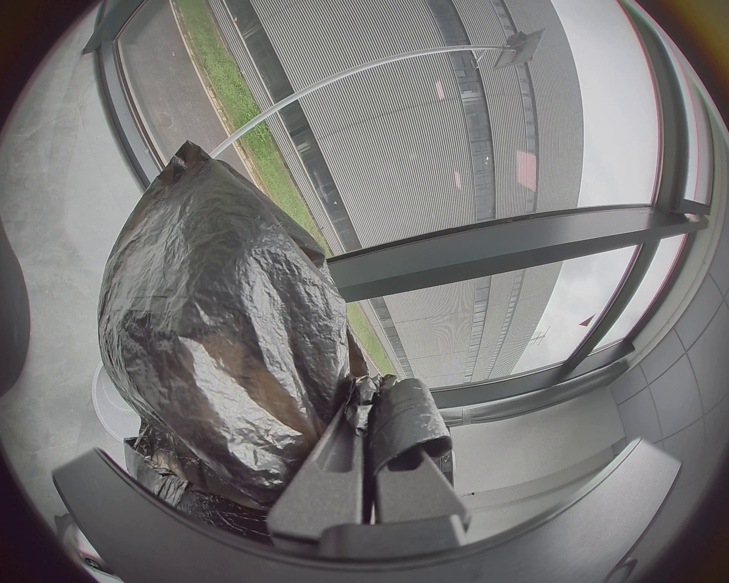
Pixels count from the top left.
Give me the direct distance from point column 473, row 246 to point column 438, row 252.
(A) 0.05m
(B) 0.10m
B
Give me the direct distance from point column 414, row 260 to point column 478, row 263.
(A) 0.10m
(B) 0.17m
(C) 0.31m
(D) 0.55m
B
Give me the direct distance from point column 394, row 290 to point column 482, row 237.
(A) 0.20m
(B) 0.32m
B
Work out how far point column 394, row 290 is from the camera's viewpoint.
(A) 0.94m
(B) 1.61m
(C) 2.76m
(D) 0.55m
D
